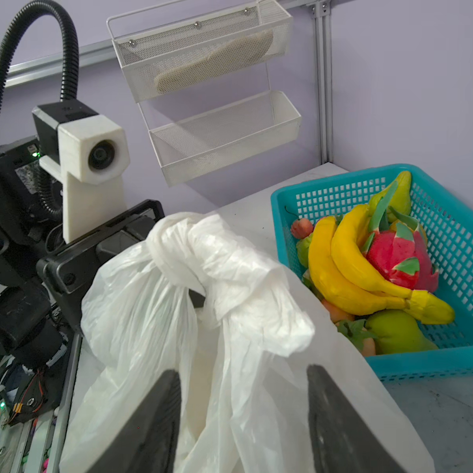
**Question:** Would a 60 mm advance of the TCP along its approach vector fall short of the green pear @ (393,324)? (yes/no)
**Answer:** Yes.

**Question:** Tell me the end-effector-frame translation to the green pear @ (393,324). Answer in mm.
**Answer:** 174 mm to the right, then 135 mm down, then 156 mm forward.

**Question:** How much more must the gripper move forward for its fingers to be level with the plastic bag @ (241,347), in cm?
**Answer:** About 1.5 cm.

